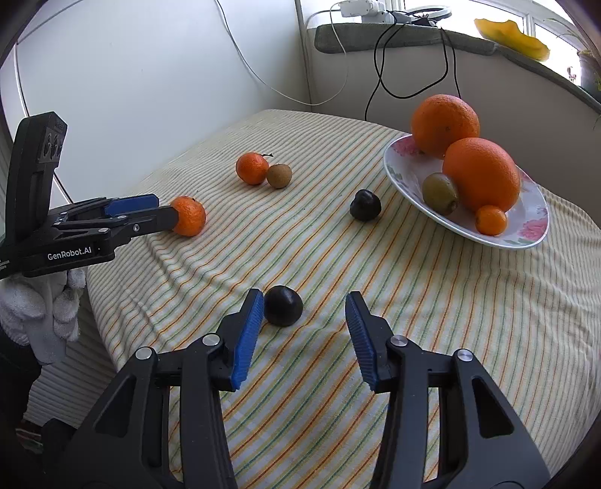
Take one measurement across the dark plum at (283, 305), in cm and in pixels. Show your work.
Real size ≈ 2.4 cm
Endpoints: (283, 285), (283, 327)
Size in the image = 327 - 285 = 42 px
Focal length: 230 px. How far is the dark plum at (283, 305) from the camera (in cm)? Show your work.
Depth = focal length * real size / size in the image = 230 * 2.4 / 42 = 13.1 cm
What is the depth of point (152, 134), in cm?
31.3
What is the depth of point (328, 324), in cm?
13.0
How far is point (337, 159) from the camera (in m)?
0.26
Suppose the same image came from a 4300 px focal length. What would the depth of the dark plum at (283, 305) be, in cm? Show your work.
Depth = focal length * real size / size in the image = 4300 * 2.4 / 42 = 245.7 cm
